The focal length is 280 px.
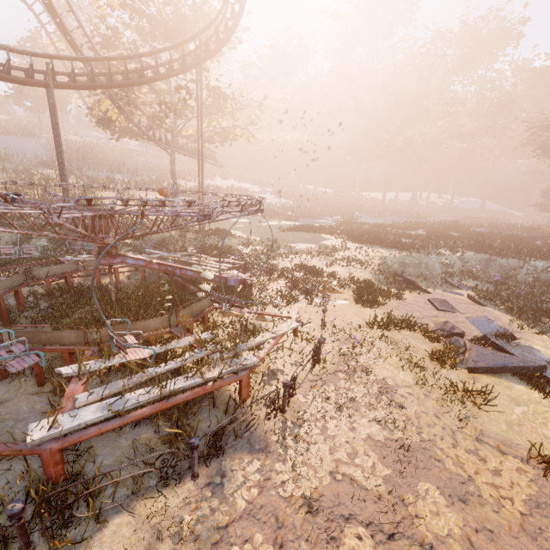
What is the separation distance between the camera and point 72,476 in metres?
4.17

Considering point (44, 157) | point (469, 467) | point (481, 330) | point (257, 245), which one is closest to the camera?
point (469, 467)

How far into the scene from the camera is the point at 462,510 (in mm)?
4059

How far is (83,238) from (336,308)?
8.94m

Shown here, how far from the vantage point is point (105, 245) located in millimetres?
8672

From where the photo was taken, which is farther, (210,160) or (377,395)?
(210,160)

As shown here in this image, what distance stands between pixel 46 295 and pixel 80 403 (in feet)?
25.5

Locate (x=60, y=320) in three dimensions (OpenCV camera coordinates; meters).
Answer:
(-6.92, 1.46, 8.88)

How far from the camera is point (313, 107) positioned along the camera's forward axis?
54156 millimetres

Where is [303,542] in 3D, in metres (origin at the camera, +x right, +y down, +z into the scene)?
(0.37, 3.45, 3.54)

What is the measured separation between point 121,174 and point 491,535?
169ft

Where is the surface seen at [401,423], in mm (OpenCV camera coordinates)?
(2526, 2954, 5480)

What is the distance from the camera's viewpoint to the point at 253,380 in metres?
6.30

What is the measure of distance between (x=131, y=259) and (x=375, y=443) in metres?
8.52

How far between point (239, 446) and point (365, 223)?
34.6 metres

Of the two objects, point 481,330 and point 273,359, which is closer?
point 273,359

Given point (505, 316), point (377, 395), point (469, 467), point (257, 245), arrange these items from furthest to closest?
1. point (257, 245)
2. point (505, 316)
3. point (377, 395)
4. point (469, 467)

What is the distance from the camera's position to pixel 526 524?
4.20 metres

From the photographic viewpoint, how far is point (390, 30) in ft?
173

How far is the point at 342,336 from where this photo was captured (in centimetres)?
873

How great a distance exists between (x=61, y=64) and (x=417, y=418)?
86080 millimetres

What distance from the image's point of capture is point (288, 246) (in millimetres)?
21328
